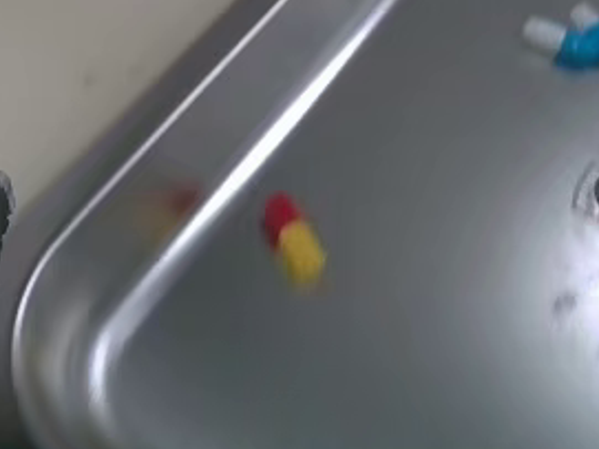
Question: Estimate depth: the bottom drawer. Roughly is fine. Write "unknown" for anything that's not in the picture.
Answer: unknown

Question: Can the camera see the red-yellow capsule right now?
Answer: Yes.

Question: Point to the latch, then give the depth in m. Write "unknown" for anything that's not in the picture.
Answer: unknown

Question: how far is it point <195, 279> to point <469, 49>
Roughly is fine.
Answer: Approx. 0.12 m.

